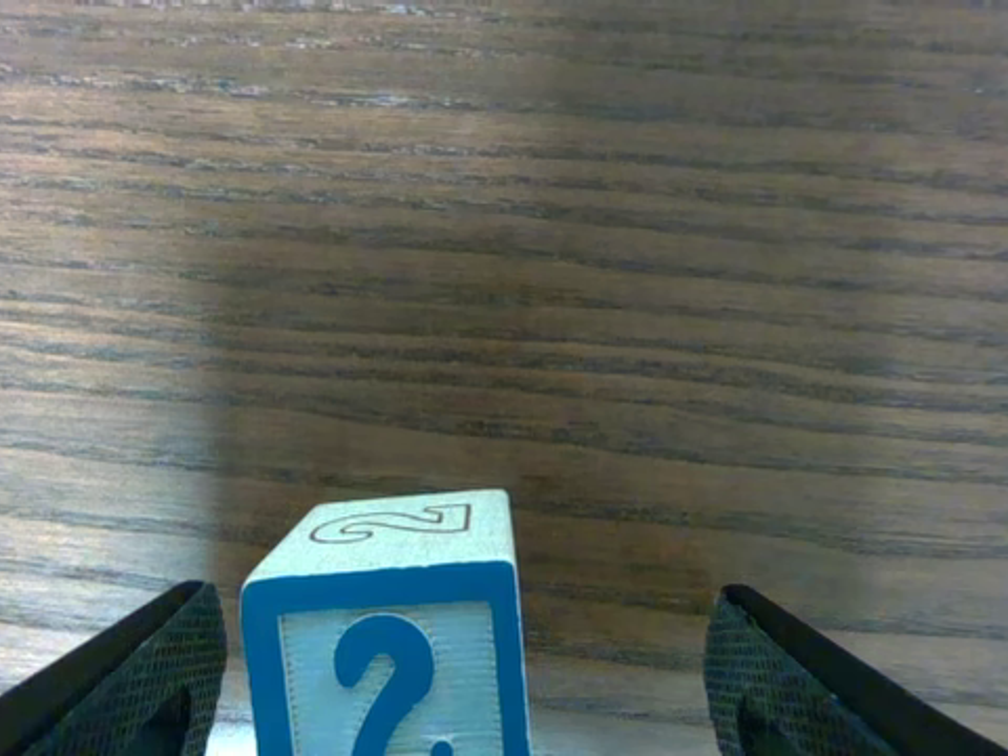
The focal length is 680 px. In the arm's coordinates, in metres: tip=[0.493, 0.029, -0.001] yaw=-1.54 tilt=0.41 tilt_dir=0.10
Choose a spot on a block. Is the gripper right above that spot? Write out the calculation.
Block: pixel (381, 595)
Where the gripper would land: (451, 619)
Offset right in the picture ≈ -0.006 m
Offset up in the picture ≈ 0.013 m
Picture right, in the arm's axes = (cos(yaw), sin(yaw)) = (cos(-1.54), sin(-1.54)) = (0.031, -1.000)
Picture up, in the arm's axes = (-sin(yaw), cos(yaw)) = (1.000, 0.031)
Move = offset right · picture right + offset up · picture up = -0.006 · (0.031, -1.000) + 0.013 · (1.000, 0.031) = (0.013, 0.006) m
New position = tip + move = (0.493, 0.029) + (0.013, 0.006) = (0.506, 0.035) m
Distance to move = √(0.013² + 0.006²) = 0.014 m
Lined up (within 0.02 m)? 0.014 < 0.02, so yes
